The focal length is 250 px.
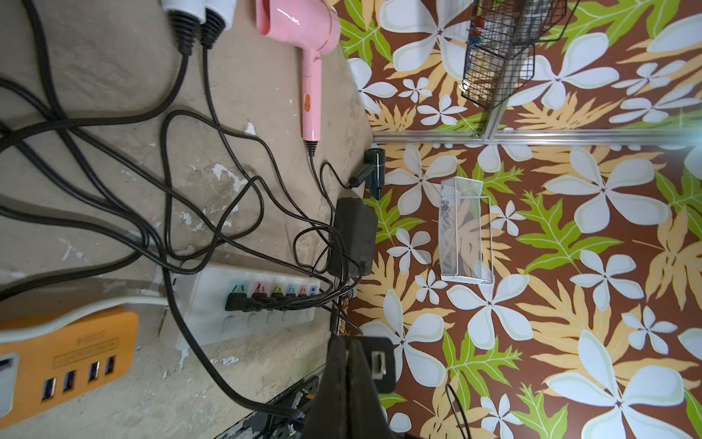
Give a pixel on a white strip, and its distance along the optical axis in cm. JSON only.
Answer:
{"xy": [212, 300], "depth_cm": 26.5}

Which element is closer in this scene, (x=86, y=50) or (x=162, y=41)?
(x=86, y=50)

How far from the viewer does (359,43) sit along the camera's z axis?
613mm

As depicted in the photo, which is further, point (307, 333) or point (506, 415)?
point (506, 415)

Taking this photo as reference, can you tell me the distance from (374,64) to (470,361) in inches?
32.06

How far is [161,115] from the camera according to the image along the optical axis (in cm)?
22.8

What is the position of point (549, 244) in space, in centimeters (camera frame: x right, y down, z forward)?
(57.7, 7.7, 70.5)

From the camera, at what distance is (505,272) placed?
718mm

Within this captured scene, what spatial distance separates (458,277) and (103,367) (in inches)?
28.04

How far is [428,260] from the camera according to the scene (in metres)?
0.802

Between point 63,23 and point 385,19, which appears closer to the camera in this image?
point 63,23

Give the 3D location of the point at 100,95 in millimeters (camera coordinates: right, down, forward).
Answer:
(-189, -86, 187)

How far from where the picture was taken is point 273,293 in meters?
0.366

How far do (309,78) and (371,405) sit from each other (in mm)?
435

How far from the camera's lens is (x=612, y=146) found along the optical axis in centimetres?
73.2

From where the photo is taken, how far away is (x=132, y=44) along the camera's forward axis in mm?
202

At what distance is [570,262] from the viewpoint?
2.220 feet

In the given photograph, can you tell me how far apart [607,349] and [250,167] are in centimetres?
89.9
